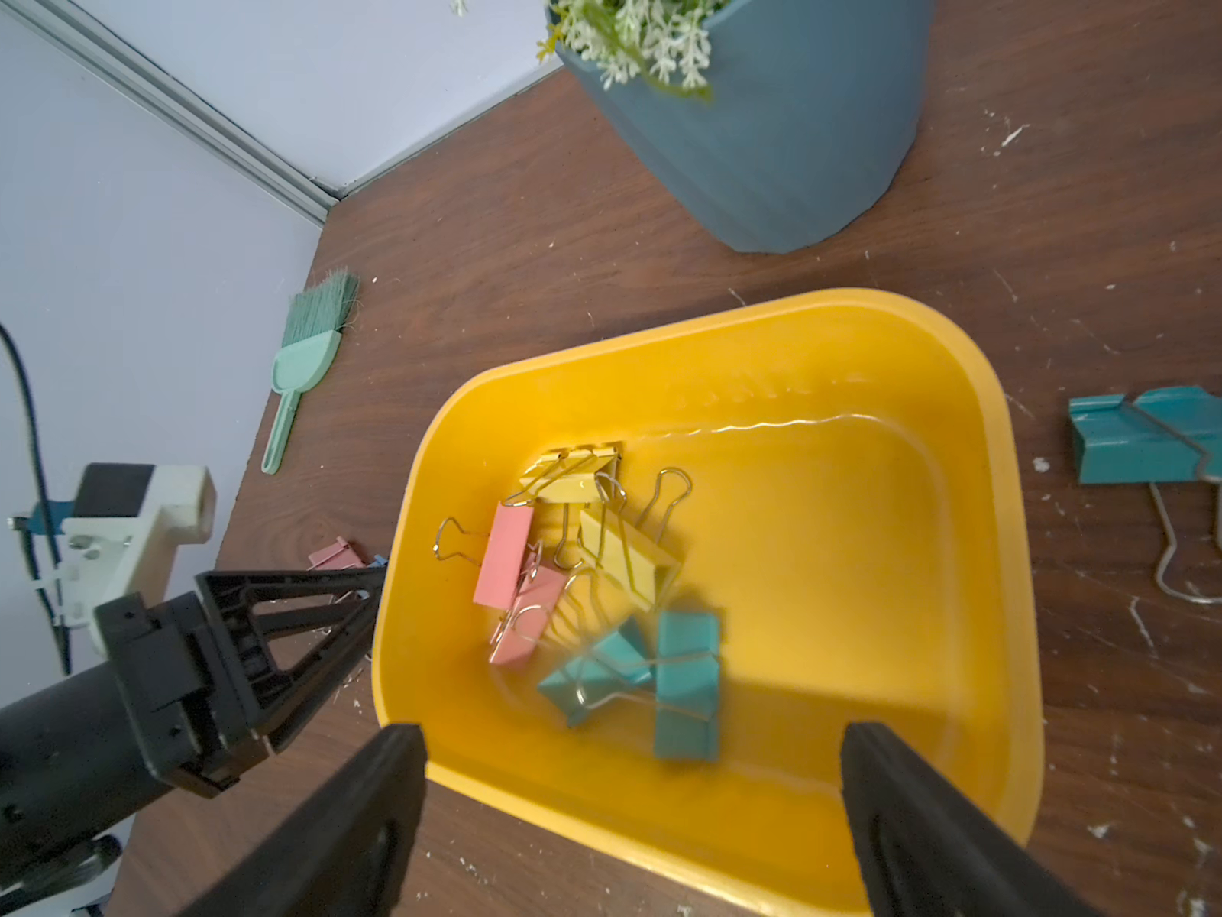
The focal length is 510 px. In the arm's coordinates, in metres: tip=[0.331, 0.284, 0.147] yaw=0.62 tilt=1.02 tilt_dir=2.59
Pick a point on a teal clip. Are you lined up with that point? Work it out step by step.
Teal clip: pixel (1197, 439)
Going straight down, the gripper lands at: (794, 740)
Gap right in the image ≈ 0.129 m
Gap up in the image ≈ 0.075 m
Image right, in the arm's axes = (cos(yaw), sin(yaw)) = (cos(0.62), sin(0.62)) = (0.814, 0.581)
Image up, in the arm's axes = (-sin(yaw), cos(yaw)) = (-0.581, 0.814)
Move = gap right × image right + gap up × image up = 0.129 × (0.814, 0.581) + 0.075 × (-0.581, 0.814) = (0.061, 0.136) m
New position = tip + move = (0.331, 0.284) + (0.061, 0.136) = (0.392, 0.420) m
Length of the move = √(0.061² + 0.136²) = 0.149 m
Lined up (within 0.02 m)? 0.149 ≥ 0.02, so no
